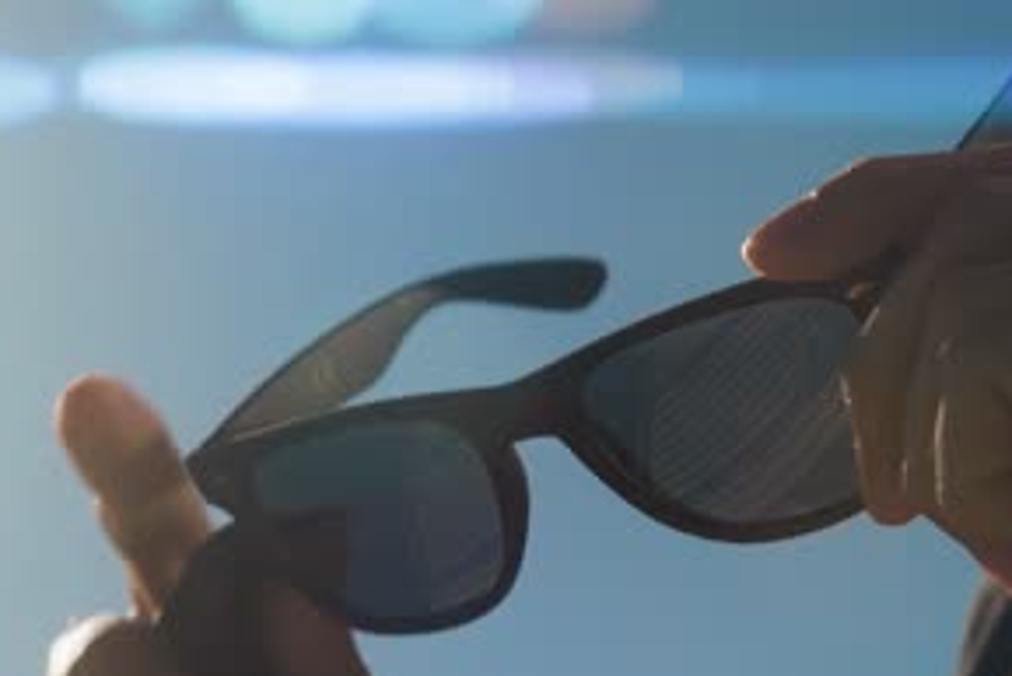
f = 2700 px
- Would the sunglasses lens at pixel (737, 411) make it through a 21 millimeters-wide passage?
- No
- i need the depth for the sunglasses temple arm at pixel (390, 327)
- ~536 millimeters
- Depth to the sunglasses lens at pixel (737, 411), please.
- ~500 millimeters
